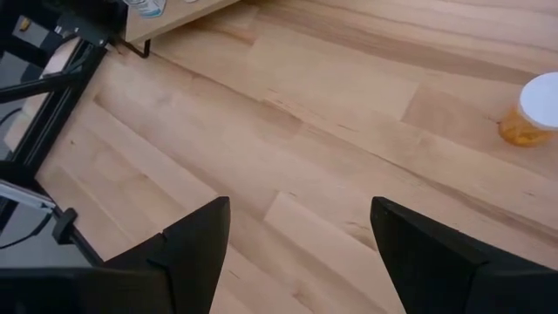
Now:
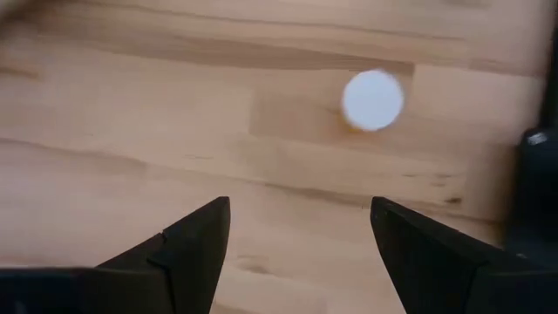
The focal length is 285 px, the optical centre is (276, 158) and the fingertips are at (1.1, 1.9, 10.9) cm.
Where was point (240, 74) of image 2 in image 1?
[408, 70]
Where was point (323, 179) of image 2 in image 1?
[461, 179]
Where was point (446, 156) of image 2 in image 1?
out of view
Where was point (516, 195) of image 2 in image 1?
out of view
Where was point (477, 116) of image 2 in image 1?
out of view
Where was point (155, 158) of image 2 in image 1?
[312, 120]
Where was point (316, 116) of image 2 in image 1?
[473, 120]
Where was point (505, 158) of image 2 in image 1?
out of view
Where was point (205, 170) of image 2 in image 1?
[349, 140]
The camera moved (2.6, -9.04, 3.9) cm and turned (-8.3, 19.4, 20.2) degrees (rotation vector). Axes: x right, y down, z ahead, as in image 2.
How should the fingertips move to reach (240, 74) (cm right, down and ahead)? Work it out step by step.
Match in image 1: (408, 70)
Lens distortion: small
Corrected for the turn = (408, 70) rotated by (8.3, -19.4, -20.2) degrees = (266, 7)
Parallax in y = 7 - 74 = -67 px
Pixels from centre = 7 - 158 = -151 px
Depth = (focal length × move down - pixels from centre × move ahead) / parallax = (285 × (-9.04) - (-151) × 3.9) / (-67) = (-2576.4 - (-588.9)) / (-67) = -1987.5 / (-67) = 29.7 cm
Right of the camera = (x - centre x) × depth / focal length = (240 - 276) × 29.7 / 285 = -3.8 cm
Down from the camera = (y - centre y) × depth / focal length = (74 - 158) × 29.7 / 285 = -8.8 cm
From the fingertips = (right, down, depth) - fingertips = (-3.8, -8.8, 29.7) - (1.1, 1.9, 10.9) = (-4.9, -10.7, 18.8) cm
Between the fingers? no
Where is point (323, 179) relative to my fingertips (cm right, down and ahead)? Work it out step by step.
Match in image 1: (461, 179)
Lens distortion: small
Corrected for the turn = (461, 179) rotated by (8.3, -19.4, -20.2) degrees = (338, 97)
Parallax in y = 97 - 179 = -82 px
Pixels from centre = 97 - 158 = -61 px
Depth = (focal length × move down - pixels from centre × move ahead) / parallax = (285 × (-9.04) - (-61) × 3.9) / (-82) = (-2576.4 - (-237.9)) / (-82) = -2338.5 / (-82) = 28.5 cm
Right of the camera = (x - centre x) × depth / focal length = (323 - 276) × 28.5 / 285 = 4.7 cm
Down from the camera = (y - centre y) × depth / focal length = (179 - 158) × 28.5 / 285 = 2.1 cm
From the fingertips = (right, down, depth) - fingertips = (4.7, 2.1, 28.5) - (1.1, 1.9, 10.9) = (3.6, 0.2, 17.6) cm
Between the fingers? no
